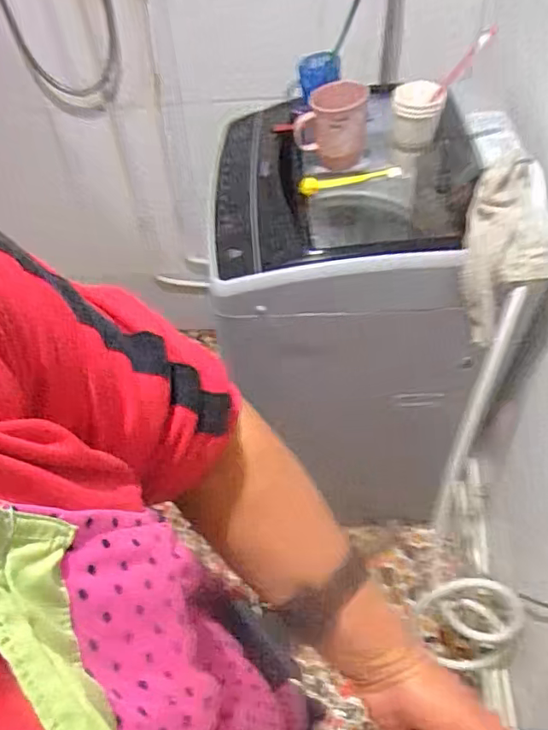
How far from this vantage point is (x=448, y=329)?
92.0 cm

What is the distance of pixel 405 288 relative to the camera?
2.795 feet

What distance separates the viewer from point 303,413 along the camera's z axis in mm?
1068

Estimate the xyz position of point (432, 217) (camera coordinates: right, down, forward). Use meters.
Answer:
(0.220, -0.201, 0.844)

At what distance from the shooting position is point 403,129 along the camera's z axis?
0.90 meters

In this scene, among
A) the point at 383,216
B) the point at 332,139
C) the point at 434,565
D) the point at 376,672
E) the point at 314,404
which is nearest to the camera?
the point at 376,672

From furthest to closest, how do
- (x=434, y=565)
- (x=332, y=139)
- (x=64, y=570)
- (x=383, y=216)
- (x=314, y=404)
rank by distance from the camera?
(x=434, y=565), (x=383, y=216), (x=314, y=404), (x=332, y=139), (x=64, y=570)

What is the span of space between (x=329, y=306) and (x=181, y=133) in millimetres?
766

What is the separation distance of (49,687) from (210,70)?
1.39m

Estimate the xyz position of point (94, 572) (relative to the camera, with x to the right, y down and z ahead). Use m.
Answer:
(-0.072, 0.084, 0.209)

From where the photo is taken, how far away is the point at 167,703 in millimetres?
211

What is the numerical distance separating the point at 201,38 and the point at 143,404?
1.19 meters

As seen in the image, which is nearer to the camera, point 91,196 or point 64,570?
point 64,570

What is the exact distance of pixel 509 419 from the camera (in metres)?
1.12

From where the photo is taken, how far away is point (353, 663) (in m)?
0.38

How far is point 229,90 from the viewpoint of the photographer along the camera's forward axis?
136.4cm

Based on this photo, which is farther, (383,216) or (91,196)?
(91,196)

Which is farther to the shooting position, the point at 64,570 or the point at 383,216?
the point at 383,216

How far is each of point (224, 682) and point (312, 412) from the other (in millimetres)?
747

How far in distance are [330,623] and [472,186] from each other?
0.65 meters

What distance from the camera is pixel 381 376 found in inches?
39.59

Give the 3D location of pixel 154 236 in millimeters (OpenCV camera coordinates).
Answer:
(-337, -343, 1589)

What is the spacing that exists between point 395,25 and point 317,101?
0.55 meters
